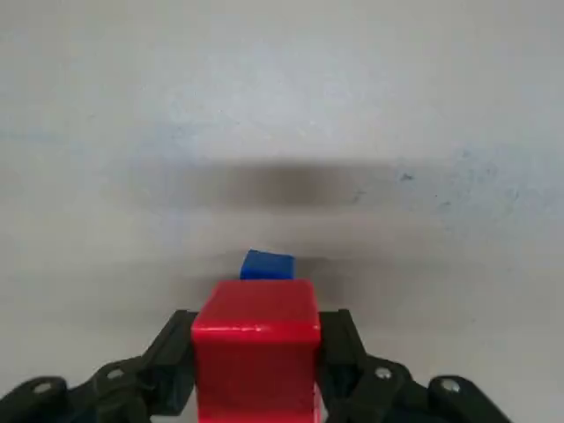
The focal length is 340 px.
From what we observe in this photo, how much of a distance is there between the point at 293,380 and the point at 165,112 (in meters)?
0.170

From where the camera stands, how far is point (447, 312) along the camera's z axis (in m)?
0.233

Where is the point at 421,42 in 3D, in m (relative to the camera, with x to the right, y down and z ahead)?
(0.081, -0.102, 0.200)

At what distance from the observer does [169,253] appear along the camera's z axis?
0.227m

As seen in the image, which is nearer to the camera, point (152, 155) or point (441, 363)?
point (152, 155)

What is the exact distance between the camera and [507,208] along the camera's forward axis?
0.718 ft

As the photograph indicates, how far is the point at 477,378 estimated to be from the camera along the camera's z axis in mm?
243

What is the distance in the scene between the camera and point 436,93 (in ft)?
0.674

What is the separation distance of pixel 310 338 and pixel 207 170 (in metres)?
0.135

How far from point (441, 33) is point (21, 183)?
277 millimetres

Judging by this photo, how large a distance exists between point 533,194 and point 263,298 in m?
0.191

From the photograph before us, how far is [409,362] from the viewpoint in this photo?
0.791 ft

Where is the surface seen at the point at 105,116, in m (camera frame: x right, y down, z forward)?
(-0.111, -0.061, 0.210)

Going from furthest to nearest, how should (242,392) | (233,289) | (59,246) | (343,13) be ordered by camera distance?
(59,246) > (343,13) > (233,289) > (242,392)

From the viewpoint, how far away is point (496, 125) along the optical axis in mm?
209

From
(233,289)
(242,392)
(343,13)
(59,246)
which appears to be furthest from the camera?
(59,246)

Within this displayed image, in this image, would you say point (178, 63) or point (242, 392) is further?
point (178, 63)

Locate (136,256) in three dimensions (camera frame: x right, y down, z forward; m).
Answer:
(-0.100, 0.027, 0.228)

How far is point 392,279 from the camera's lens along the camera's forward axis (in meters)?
0.229

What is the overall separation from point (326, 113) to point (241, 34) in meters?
0.068

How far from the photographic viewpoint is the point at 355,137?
21.1 centimetres

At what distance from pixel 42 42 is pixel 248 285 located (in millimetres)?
192

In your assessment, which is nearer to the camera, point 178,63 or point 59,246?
point 178,63
